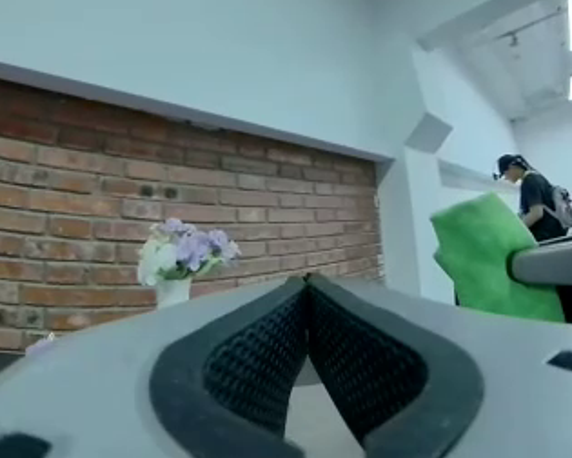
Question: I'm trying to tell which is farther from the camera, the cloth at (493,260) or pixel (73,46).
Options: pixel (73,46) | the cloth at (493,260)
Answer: pixel (73,46)

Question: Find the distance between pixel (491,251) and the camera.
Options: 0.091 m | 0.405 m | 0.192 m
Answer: 0.192 m

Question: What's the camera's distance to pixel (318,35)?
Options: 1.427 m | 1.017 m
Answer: 1.017 m

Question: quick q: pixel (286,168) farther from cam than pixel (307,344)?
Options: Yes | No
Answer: Yes

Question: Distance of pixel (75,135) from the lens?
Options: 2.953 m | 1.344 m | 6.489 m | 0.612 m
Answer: 0.612 m

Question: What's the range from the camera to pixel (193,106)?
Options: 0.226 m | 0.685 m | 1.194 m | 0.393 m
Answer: 0.685 m

